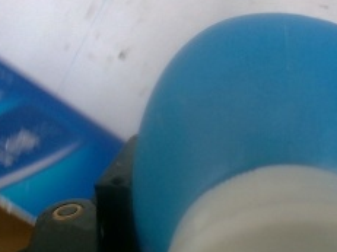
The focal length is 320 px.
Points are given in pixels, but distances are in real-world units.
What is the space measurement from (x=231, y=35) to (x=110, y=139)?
0.913ft

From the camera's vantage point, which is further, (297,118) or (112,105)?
(112,105)

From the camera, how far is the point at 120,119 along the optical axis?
35.9 cm

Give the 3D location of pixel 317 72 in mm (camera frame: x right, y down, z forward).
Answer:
(39, -14, 78)

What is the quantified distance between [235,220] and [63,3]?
0.329 meters

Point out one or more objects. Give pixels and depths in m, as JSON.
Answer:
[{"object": "bottle", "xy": [277, 134], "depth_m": 0.074}, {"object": "blue box", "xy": [1, 137], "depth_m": 0.262}]

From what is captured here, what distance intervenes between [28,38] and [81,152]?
0.451 feet

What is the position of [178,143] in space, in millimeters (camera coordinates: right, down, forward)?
(3, 5, 84)

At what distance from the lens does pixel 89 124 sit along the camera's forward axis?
354 mm

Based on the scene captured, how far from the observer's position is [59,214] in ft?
0.296

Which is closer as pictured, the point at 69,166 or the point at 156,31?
the point at 69,166

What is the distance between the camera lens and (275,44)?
0.084 meters

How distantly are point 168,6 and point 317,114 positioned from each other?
0.267 m

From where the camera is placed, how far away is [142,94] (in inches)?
13.58

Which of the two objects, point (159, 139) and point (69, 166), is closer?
point (159, 139)

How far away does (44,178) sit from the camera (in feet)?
0.821

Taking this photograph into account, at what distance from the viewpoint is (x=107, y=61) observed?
13.48 inches

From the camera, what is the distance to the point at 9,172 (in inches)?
9.27
